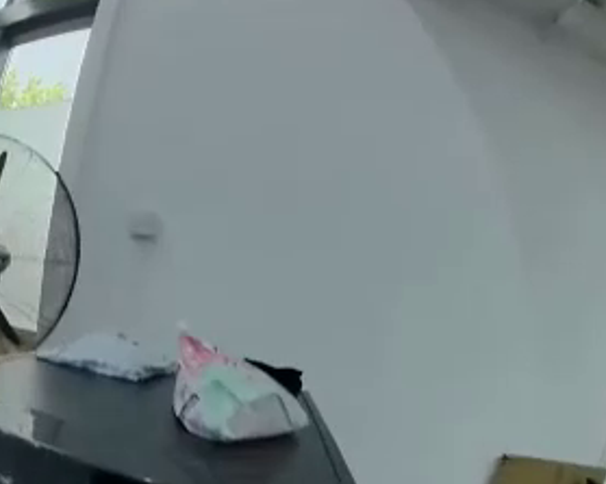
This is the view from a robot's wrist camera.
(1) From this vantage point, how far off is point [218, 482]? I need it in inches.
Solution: 9.8 inches.
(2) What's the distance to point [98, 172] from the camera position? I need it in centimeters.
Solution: 112.4 centimeters.
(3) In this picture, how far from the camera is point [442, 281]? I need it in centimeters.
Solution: 118.8 centimeters.
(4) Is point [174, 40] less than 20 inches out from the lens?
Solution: Nope.
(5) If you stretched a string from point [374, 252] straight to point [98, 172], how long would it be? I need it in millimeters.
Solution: 1038 millimeters.
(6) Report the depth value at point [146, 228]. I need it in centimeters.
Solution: 109.8 centimeters.
